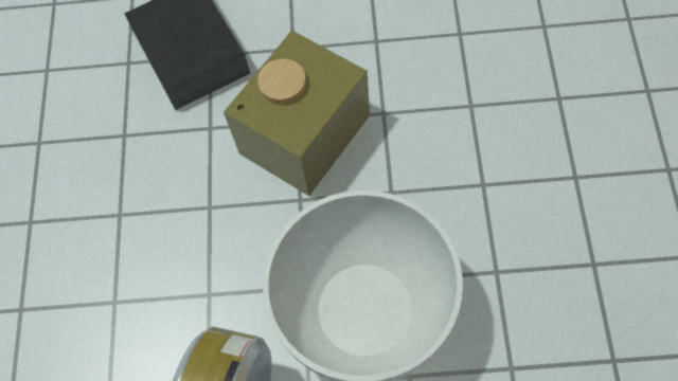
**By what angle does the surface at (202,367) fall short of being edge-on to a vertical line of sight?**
70 deg

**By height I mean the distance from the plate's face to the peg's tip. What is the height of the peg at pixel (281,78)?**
0.7 centimetres

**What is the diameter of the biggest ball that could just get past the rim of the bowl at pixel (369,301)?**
10.2 centimetres

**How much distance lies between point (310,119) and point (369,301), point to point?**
11.6 centimetres

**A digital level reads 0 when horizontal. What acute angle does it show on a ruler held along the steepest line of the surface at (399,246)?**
57 deg

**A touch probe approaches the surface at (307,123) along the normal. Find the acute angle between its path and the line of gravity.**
0 deg

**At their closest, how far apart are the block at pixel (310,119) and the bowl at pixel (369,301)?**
3.1 centimetres

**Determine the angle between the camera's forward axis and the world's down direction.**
25 deg

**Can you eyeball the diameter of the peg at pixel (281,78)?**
2.9 centimetres

